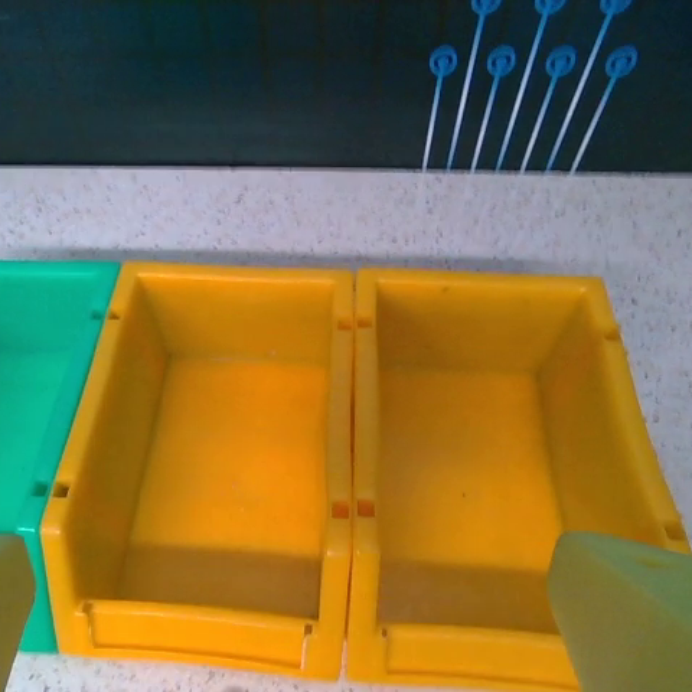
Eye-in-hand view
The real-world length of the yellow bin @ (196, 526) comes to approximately 18.2 centimeters.
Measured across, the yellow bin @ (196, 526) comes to 11.9 centimeters.
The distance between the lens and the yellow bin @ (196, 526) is 29.3 centimeters.
